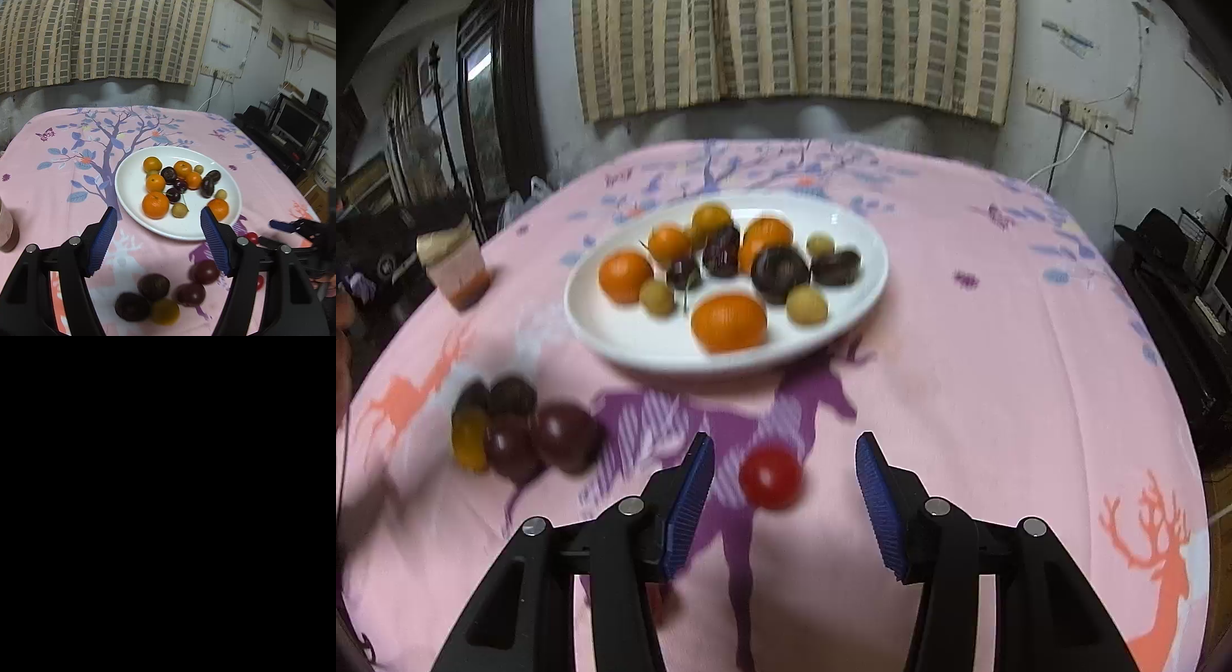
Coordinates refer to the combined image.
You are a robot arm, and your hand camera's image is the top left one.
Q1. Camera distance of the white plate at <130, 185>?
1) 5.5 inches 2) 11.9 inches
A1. 2) 11.9 inches

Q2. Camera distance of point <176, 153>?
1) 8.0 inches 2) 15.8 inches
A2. 2) 15.8 inches

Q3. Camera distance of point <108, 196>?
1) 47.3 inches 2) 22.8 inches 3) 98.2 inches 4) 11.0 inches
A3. 4) 11.0 inches

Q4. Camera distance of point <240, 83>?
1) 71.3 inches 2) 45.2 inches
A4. 2) 45.2 inches

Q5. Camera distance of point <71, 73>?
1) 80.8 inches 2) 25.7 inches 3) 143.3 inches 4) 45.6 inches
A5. 2) 25.7 inches

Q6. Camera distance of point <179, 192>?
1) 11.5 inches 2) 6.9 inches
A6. 1) 11.5 inches

